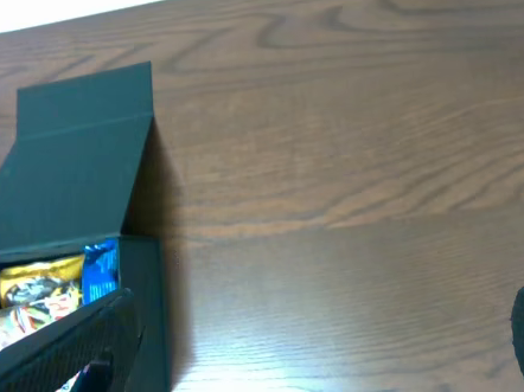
1. Would moving the gripper 50 cm in its pointing direction leave it still before the blue packet near (101, 254)?
no
2. In the photo, does the blue packet near (101, 254) appear to the left of the hand?
yes
